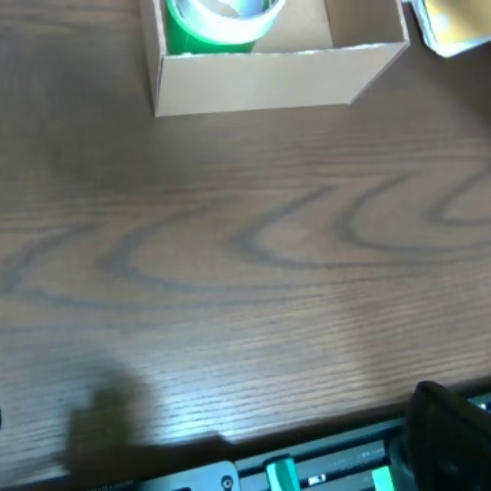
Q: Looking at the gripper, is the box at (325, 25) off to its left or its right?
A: It's right for the box at (325, 25).
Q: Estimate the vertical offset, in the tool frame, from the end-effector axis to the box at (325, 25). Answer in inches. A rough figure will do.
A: The gripper should go 3 inches up.
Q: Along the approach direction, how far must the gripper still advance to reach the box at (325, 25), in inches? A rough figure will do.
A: Roughly 17 inches ahead of the tips.
